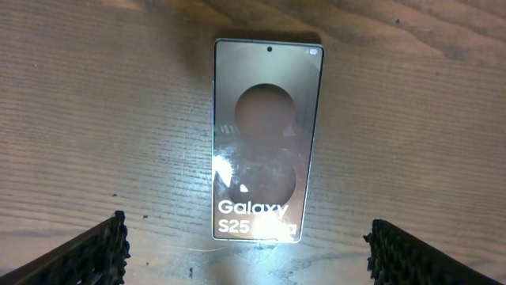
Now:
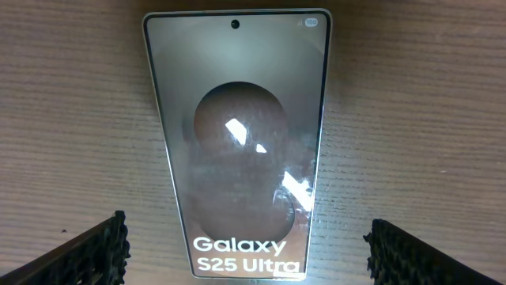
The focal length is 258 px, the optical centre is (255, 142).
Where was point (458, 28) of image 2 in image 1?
[395, 64]
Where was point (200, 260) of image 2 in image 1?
[221, 222]
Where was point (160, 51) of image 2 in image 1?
[222, 61]
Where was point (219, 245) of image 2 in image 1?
[238, 207]
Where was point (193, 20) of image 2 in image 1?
[245, 45]
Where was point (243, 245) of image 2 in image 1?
[256, 208]
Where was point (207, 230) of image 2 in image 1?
[231, 194]
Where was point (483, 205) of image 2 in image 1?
[422, 184]
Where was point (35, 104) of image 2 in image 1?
[124, 92]
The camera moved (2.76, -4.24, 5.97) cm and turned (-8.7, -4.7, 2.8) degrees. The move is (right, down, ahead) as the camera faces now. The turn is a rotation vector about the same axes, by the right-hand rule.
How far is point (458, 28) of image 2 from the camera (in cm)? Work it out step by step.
Same point in image 1: (395, 64)
Lens distortion: small
Corrected for the turn = (395, 64) rotated by (8.7, 4.7, -2.8) degrees = (429, 5)
Disparity in x = 429 − 458 = -29 px
Pixels from centre = 429 − 255 = 174 px
Depth = (focal length × move right − pixels from centre × move ahead) / disparity = (258 × 2.76 − 174 × 5.97) / (-29) = (712.08 − 1038.78) / (-29) = -326.7 / (-29) = 11.3 cm
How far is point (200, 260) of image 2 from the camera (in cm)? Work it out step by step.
Same point in image 1: (221, 222)
Lens distortion: small
Corrected for the turn = (221, 222) rotated by (8.7, 4.7, -2.8) degrees = (246, 181)
Disparity in y = 181 − 260 = -79 px
Pixels from centre = 181 − 142 = 39 px
Depth = (focal length × move down − pixels from centre × move ahead) / disparity = (258 × (-4.24) − 39 × 5.97) / (-79) = (-1093.92 − 232.83) / (-79) = -1326.75 / (-79) = 16.8 cm
